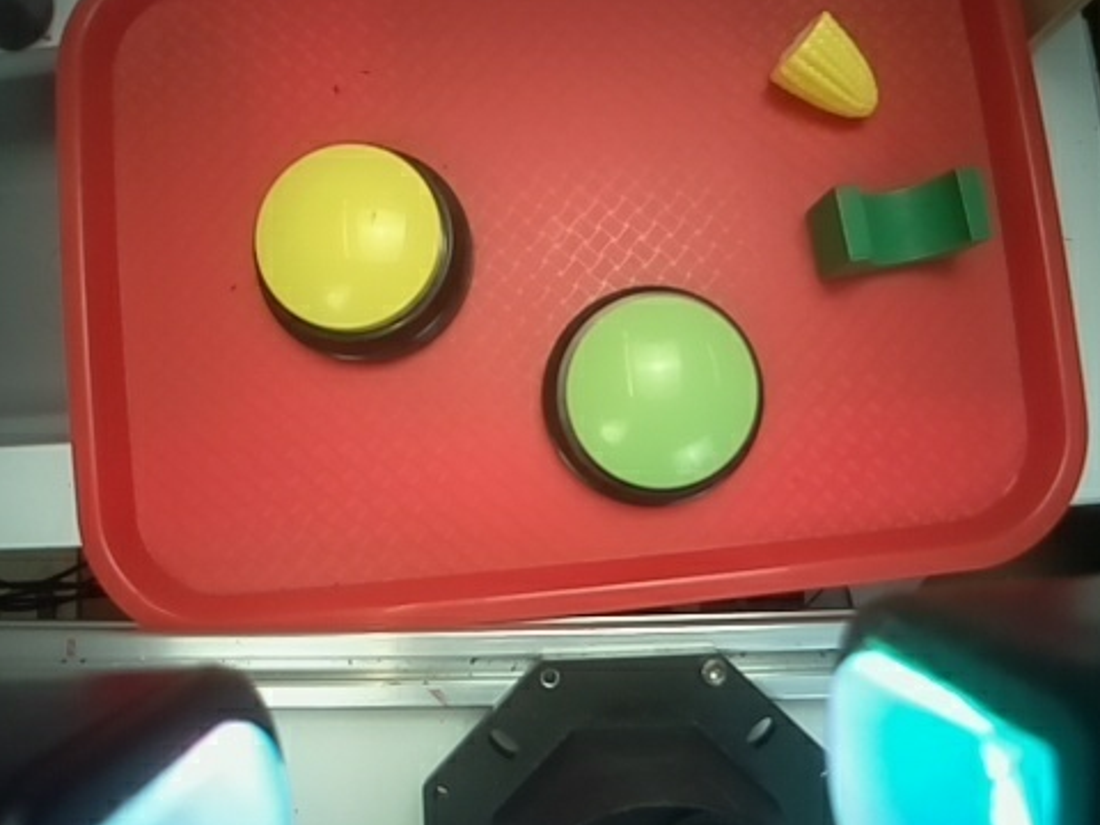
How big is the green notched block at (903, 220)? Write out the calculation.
Real span ≈ 7.0 cm
Edge pixels: (811, 238), (989, 204)
Apparent span = √((989 − 811)² + (238 − 204)²) = 181 px
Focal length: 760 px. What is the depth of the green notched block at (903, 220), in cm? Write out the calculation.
Distance = focal length × real span / apparent span = 760 × 7.0 / 181 = 29.4 cm
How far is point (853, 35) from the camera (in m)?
0.324
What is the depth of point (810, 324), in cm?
31.5
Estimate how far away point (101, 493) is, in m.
0.295
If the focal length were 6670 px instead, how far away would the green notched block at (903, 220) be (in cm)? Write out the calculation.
Distance = focal length × real span / apparent span = 6670 × 7.0 / 181 = 258.0 cm
